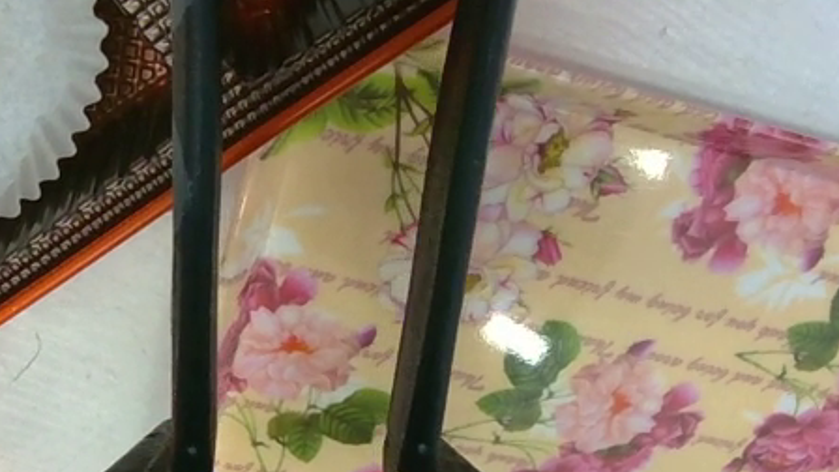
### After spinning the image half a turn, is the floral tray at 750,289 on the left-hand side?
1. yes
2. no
1.

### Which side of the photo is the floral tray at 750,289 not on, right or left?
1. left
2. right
1.

